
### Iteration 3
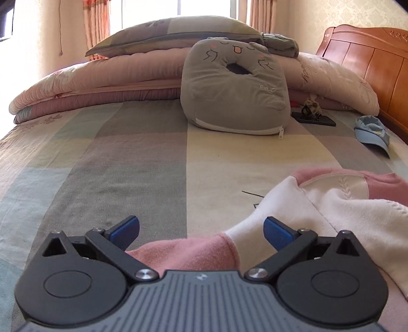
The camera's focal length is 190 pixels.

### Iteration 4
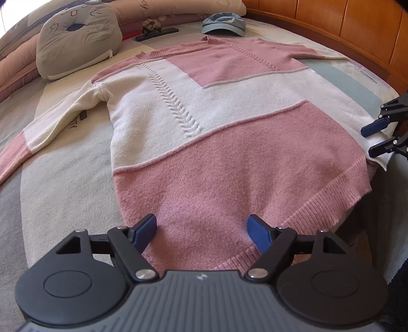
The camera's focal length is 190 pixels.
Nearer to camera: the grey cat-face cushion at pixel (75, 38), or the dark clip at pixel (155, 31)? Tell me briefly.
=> The nearer one is the grey cat-face cushion.
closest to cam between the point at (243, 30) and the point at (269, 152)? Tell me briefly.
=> The point at (269, 152).
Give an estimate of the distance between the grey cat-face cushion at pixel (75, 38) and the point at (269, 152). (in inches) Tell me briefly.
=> It's about 25.4 inches.
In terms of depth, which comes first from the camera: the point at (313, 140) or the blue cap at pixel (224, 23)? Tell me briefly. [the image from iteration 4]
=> The closer one is the point at (313, 140).
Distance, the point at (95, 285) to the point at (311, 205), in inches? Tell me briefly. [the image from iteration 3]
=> Close to 11.3 inches.
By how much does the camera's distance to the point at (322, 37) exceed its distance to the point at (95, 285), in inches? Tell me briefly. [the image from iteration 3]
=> 46.8 inches farther.
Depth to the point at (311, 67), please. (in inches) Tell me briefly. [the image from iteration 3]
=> Roughly 24.0 inches from the viewpoint.
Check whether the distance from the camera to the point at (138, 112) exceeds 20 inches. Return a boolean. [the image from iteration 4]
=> False
